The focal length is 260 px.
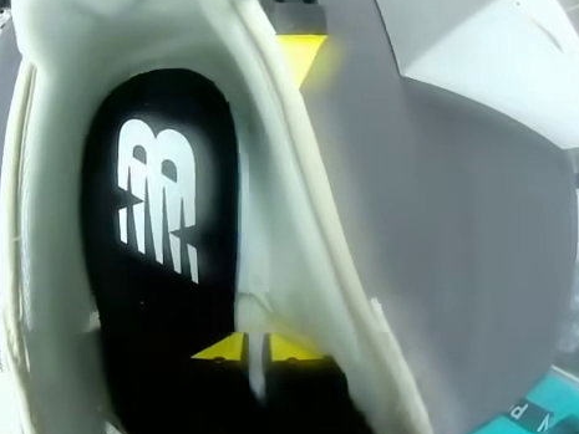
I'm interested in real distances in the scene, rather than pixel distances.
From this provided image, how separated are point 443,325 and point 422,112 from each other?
0.140 m

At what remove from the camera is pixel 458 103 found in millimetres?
148

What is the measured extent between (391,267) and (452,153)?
0.087 metres

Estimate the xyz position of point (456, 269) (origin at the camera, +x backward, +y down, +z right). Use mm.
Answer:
(-148, 32, 113)

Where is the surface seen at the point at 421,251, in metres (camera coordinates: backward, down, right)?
(-0.143, 0.019, 0.080)

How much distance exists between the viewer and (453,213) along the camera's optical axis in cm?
14.7

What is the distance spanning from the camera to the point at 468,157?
0.149 metres

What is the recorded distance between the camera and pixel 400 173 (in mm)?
140

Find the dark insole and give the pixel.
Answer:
[163,183]

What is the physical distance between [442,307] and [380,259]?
65mm

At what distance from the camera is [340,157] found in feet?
0.440

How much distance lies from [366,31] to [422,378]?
0.242 m

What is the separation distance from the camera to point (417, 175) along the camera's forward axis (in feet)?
0.465

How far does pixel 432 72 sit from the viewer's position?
0.130 meters

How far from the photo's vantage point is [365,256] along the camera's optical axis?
137 millimetres
